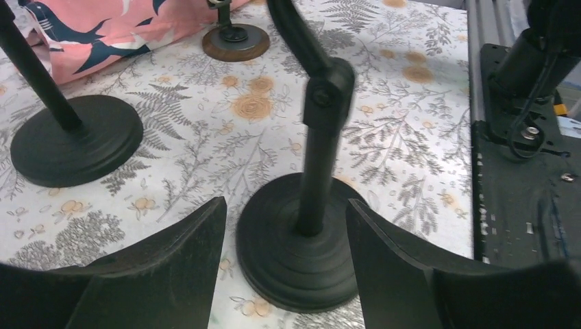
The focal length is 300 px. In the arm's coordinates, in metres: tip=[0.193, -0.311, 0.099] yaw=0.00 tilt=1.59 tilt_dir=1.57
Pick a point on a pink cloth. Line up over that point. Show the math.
Pink cloth: pixel (93, 32)
Spot straight below the gripper: (284, 267)
Gap right in the picture: about -0.239 m
Gap up in the picture: about 0.271 m
Picture right, in the arm's axes = (cos(yaw), sin(yaw)) = (cos(0.00), sin(0.00)) = (1.000, 0.000)
Picture up, in the arm's axes = (-sin(yaw), cos(yaw)) = (0.000, 1.000)
Move = gap right * picture right + gap up * picture up = -0.239 * (1.000, 0.000) + 0.271 * (0.000, 1.000) = (-0.239, 0.271) m
New position = tip + move = (0.193, -0.311) + (-0.239, 0.271) = (-0.046, -0.040) m
Length of the move = sqrt((-0.239)^2 + 0.271^2) = 0.361 m
Lined up already (within 0.02 m)? 0.361 >= 0.02, so no
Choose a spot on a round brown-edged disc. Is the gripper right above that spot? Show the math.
Round brown-edged disc: pixel (227, 51)
Spot straight below the gripper: (284, 267)
Gap right in the picture: about -0.082 m
Gap up in the picture: about 0.283 m
Picture right, in the arm's axes = (cos(yaw), sin(yaw)) = (cos(0.00), sin(0.00)) = (1.000, 0.000)
Picture up, in the arm's axes = (-sin(yaw), cos(yaw)) = (0.000, 1.000)
Move = gap right * picture right + gap up * picture up = -0.082 * (1.000, 0.000) + 0.283 * (0.000, 1.000) = (-0.082, 0.283) m
New position = tip + move = (0.193, -0.311) + (-0.082, 0.283) = (0.111, -0.028) m
Length of the move = sqrt((-0.082)^2 + 0.283^2) = 0.295 m
Lined up (within 0.02 m)? 0.295 >= 0.02, so no
